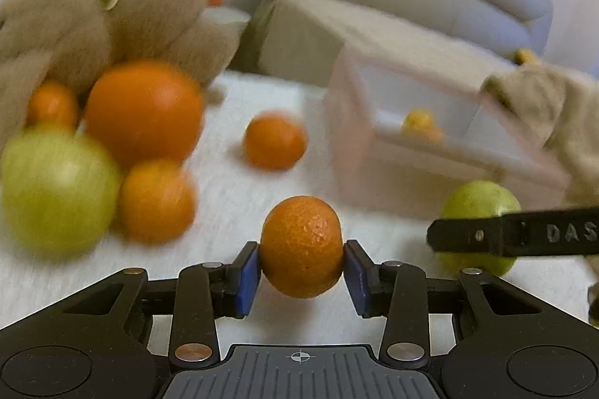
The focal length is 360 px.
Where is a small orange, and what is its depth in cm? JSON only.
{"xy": [301, 239], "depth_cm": 13.2}
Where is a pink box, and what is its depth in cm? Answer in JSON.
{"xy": [389, 170], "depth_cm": 23.4}
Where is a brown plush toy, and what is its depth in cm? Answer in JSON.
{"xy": [63, 29], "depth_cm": 19.3}
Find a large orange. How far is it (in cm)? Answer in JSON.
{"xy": [144, 111], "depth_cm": 19.1}
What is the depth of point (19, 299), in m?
0.116
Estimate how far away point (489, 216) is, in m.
0.185
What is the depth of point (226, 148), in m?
0.269
